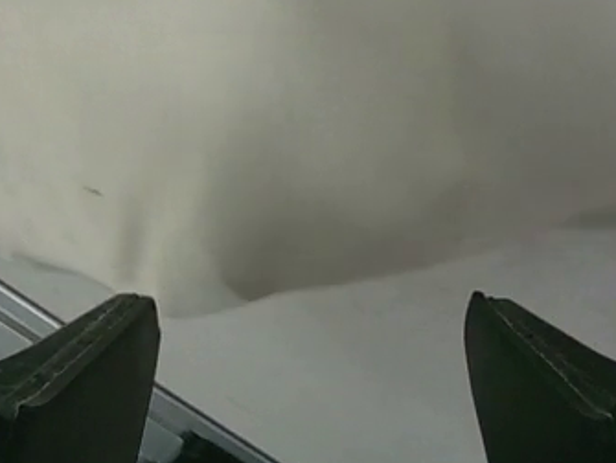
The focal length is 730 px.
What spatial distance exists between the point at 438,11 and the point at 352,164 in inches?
2.17

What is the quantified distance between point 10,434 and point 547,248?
20.1 cm

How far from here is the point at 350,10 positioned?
21.5 centimetres

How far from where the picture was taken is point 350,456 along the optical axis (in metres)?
0.31

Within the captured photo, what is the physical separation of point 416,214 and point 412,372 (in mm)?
71

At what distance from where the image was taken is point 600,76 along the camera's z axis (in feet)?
0.70

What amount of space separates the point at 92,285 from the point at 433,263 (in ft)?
0.43

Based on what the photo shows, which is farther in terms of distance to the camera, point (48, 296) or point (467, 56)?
point (48, 296)

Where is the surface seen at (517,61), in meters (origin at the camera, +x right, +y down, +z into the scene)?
(0.063, -0.051, 0.215)

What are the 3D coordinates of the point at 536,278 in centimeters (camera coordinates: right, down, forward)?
(7.9, 1.6, 25.2)

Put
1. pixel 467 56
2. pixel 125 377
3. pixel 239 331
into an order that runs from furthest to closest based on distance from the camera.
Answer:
pixel 239 331 > pixel 467 56 > pixel 125 377

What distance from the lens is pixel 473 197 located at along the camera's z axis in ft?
0.79

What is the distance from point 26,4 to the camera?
0.745 ft

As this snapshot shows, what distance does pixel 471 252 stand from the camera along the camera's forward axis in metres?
0.25

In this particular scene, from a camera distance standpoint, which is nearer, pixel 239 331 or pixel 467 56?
pixel 467 56

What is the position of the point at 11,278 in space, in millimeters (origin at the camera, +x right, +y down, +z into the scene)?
(-118, 19, 289)

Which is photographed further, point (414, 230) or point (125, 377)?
point (414, 230)

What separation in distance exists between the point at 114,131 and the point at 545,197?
0.470ft

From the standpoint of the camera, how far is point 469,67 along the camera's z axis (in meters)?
0.22

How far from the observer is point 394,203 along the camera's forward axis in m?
0.24

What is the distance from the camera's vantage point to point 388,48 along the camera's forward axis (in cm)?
21.9

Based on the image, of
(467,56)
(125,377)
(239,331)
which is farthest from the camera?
(239,331)

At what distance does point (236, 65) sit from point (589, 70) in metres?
0.11
